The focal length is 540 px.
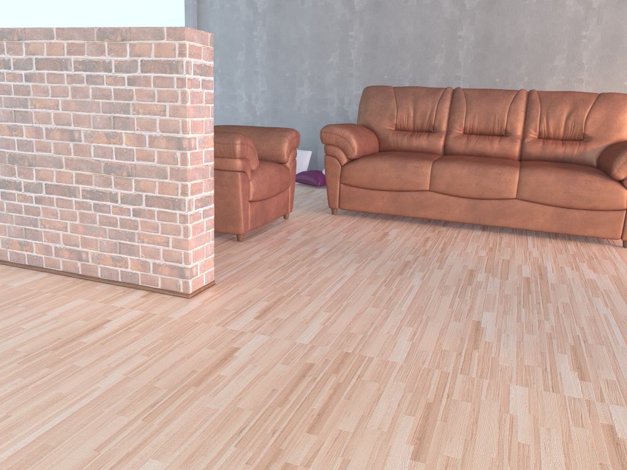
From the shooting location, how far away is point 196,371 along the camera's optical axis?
165 cm

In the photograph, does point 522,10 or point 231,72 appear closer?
point 522,10

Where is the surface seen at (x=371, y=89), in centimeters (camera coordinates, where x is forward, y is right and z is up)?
(452, 48, 121)

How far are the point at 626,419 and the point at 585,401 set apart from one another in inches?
4.5

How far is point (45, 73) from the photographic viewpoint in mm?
2253

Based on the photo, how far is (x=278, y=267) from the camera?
270 cm

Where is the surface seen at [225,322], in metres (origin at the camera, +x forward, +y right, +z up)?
(2.02, -0.33, -0.32)

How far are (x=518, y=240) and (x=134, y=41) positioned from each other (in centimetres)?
256

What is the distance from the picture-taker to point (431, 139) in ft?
13.8

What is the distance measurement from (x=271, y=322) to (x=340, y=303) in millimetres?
354

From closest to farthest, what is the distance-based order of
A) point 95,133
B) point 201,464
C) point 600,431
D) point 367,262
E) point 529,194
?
1. point 201,464
2. point 600,431
3. point 95,133
4. point 367,262
5. point 529,194

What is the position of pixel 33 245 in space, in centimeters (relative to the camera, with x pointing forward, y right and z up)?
(248, -128, -5)

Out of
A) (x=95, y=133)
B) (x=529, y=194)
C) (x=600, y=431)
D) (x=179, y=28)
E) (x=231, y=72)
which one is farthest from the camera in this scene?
(x=231, y=72)

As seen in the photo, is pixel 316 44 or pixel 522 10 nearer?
pixel 522 10

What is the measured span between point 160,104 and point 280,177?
1.43 meters

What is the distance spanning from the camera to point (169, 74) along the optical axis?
205cm

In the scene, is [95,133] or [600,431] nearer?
[600,431]

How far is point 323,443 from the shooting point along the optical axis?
4.35ft

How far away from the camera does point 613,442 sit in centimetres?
138

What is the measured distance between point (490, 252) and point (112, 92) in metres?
2.18

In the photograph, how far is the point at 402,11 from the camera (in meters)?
5.17

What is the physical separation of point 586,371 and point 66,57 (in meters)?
2.26

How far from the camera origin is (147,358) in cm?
171
